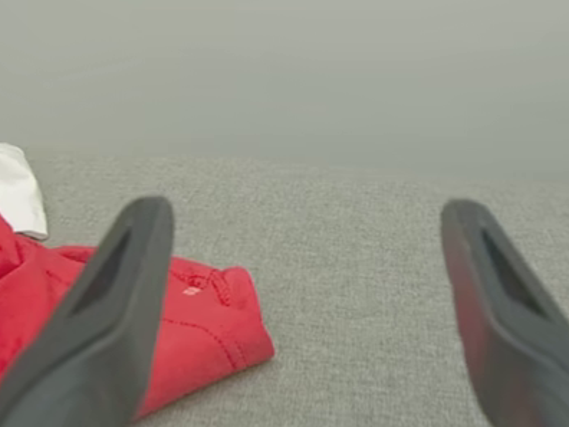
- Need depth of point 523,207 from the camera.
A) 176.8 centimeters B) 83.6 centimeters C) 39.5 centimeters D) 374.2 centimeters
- C
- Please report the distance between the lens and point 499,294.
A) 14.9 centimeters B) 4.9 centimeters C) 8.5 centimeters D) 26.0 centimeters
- C
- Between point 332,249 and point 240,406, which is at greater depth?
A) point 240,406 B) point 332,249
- B
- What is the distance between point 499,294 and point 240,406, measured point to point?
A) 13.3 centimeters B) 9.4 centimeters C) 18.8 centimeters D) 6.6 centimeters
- C
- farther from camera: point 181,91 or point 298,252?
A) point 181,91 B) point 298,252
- A
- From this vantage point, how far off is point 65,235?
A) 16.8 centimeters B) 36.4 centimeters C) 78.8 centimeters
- B
